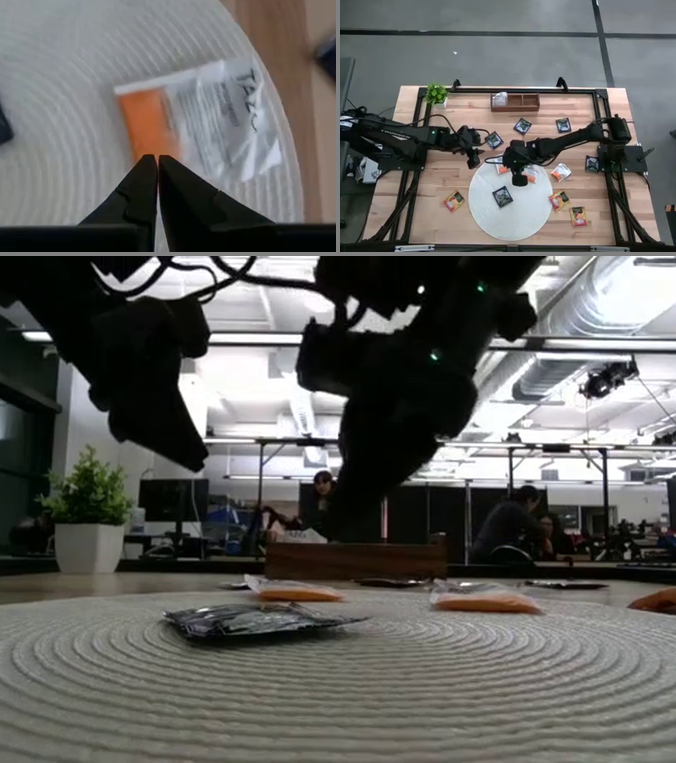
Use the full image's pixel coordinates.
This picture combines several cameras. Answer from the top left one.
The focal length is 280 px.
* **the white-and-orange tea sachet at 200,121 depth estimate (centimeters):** 15.6
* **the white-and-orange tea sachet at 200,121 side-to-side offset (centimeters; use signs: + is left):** -2.5
